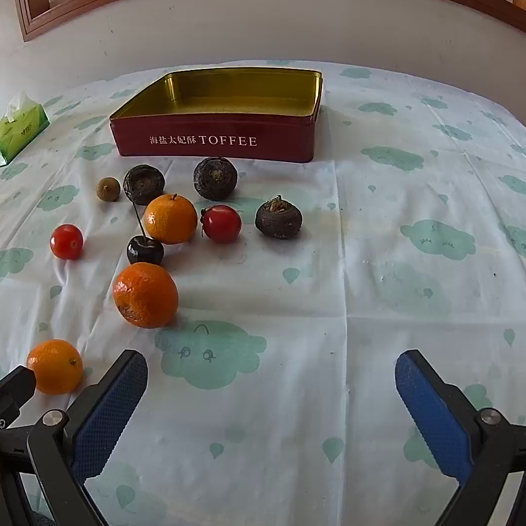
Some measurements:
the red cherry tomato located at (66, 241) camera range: 206 millimeters
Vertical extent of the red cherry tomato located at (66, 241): 24 millimeters
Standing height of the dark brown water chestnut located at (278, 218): 22 millimeters
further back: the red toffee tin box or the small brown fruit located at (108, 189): the red toffee tin box
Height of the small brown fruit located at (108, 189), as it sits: 20 millimeters
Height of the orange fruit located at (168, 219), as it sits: 34 millimeters
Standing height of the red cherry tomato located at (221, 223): 23 millimeters
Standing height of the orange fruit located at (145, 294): 37 millimeters
